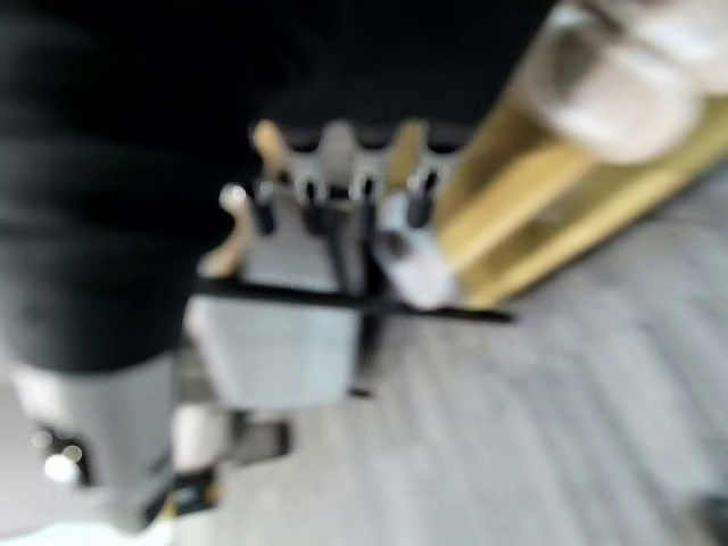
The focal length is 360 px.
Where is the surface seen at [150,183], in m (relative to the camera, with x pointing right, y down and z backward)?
(-0.037, -0.020, -0.068)

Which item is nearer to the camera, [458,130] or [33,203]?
[33,203]

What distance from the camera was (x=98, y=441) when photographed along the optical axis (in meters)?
0.105

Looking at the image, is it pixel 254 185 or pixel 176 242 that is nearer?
pixel 176 242

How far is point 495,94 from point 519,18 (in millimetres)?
28

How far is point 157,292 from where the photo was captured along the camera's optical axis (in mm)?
84

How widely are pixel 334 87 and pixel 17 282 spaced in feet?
0.271

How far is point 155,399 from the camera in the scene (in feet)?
0.348

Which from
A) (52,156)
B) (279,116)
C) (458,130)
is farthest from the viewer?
(458,130)

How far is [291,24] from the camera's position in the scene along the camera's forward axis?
8.5cm

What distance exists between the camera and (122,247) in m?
0.072

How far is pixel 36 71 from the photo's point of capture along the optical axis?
0.207ft

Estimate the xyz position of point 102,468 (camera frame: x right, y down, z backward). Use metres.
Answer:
(-0.076, 0.056, -0.113)

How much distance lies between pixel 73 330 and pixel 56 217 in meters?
0.029

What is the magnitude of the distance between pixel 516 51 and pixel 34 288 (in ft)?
0.491

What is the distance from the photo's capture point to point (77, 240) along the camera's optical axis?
0.224 ft

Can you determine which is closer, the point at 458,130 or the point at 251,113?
the point at 251,113

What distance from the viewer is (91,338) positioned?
0.083 meters

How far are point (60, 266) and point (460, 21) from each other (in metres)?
0.121

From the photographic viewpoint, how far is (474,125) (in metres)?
0.145

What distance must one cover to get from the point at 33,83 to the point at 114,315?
0.155 feet

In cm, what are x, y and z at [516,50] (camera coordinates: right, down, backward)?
(5.6, -7.9, -11.8)

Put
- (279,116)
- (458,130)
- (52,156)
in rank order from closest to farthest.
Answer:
1. (52,156)
2. (279,116)
3. (458,130)
